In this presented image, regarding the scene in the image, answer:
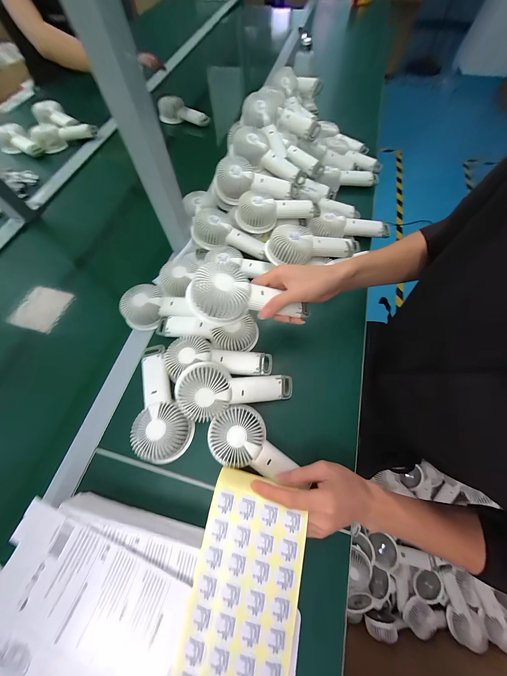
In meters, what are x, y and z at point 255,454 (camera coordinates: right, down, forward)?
(0.003, 0.165, 0.303)

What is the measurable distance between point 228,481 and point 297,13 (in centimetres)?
197.3

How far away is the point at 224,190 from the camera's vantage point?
45.7 cm

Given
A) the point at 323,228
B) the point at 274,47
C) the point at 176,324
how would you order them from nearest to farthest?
the point at 176,324
the point at 323,228
the point at 274,47

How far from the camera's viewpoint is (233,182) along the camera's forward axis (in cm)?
44.7

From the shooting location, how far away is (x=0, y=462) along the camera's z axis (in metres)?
0.636

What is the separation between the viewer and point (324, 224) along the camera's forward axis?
471 mm

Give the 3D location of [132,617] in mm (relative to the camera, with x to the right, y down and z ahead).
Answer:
(-126, 292, 223)

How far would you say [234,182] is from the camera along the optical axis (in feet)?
1.467

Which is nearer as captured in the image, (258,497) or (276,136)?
(258,497)

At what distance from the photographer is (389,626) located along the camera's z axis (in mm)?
608

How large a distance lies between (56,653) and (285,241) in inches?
22.99

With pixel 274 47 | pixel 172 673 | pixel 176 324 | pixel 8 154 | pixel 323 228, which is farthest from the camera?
pixel 274 47

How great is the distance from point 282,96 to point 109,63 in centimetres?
60.4

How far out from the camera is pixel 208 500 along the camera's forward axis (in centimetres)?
31.7

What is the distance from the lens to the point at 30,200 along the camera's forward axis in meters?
0.552

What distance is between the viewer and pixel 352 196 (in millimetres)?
563

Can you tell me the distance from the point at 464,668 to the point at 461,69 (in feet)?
10.406

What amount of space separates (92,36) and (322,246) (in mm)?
382

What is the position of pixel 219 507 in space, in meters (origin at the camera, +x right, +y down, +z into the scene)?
(-0.041, 0.200, 0.251)

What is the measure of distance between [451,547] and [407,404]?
0.230 metres

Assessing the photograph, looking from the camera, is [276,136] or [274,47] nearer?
[276,136]

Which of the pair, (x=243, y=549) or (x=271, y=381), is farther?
(x=271, y=381)
